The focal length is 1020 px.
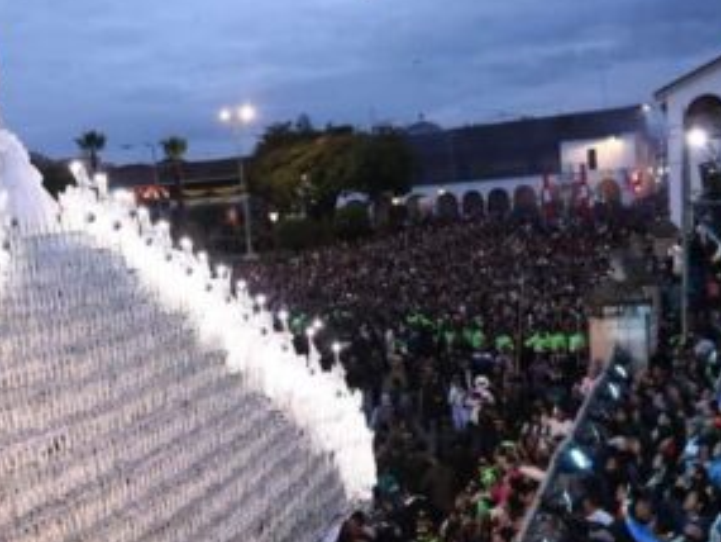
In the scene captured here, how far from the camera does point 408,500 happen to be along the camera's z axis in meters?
14.8

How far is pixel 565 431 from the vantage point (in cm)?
1478

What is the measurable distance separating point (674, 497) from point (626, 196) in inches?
2470

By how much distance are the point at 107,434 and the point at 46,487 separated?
1.08 metres

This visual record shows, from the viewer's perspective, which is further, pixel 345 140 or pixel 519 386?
pixel 345 140

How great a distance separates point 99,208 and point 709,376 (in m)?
10.2

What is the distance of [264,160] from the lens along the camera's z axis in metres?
71.8

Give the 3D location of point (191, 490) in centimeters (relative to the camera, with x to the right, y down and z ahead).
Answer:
(-188, 242, 1098)

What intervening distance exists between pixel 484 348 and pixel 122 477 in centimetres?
1435

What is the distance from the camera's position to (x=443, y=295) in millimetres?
27743

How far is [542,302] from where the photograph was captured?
2484 cm

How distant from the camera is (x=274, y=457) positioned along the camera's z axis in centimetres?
1309

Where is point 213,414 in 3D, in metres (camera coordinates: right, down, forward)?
(-1.75, 1.71, 11.91)

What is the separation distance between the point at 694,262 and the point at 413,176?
47.0m

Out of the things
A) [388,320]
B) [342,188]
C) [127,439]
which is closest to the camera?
[127,439]

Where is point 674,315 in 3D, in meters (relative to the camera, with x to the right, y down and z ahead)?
(6.83, 1.02, 22.67)

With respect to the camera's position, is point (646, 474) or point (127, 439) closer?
point (127, 439)

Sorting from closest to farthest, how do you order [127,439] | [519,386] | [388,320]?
1. [127,439]
2. [519,386]
3. [388,320]

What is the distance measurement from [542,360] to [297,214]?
155 ft

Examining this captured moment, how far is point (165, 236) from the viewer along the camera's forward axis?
1315 cm

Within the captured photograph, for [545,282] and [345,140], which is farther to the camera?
[345,140]

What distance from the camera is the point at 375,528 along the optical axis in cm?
1336

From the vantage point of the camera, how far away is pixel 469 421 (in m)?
18.2
